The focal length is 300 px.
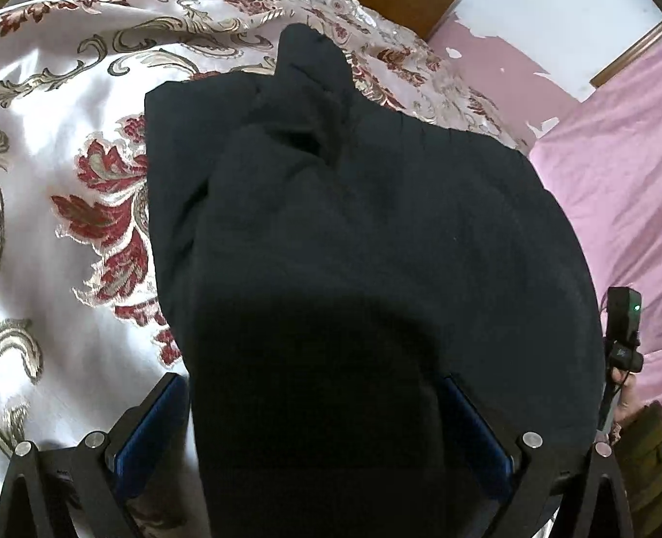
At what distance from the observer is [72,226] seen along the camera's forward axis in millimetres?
90

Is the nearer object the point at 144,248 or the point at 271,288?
the point at 271,288

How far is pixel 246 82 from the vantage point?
0.408 feet

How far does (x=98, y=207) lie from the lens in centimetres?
10.4

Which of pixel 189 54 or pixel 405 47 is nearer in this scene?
pixel 189 54

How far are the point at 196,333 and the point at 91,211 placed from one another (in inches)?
3.18

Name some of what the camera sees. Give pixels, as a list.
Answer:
- pink sheet (633, 171)
- floral satin bedspread (27, 147)
- large black garment (366, 220)
- olive sleeve (653, 462)

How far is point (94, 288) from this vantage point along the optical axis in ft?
0.298

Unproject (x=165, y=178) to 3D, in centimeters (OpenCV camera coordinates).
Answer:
(-6.7, -3.8, 10.4)

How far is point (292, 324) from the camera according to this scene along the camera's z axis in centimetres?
9.1

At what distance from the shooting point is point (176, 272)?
0.102 meters

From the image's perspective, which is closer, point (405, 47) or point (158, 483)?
point (158, 483)

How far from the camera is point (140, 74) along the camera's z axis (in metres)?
0.143

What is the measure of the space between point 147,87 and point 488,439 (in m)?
0.247

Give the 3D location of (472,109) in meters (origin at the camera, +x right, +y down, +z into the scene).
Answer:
(0.416, -0.471, 0.713)

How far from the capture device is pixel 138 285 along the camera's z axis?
0.107 metres

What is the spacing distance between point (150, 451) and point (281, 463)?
0.135 ft

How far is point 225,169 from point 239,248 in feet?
0.117
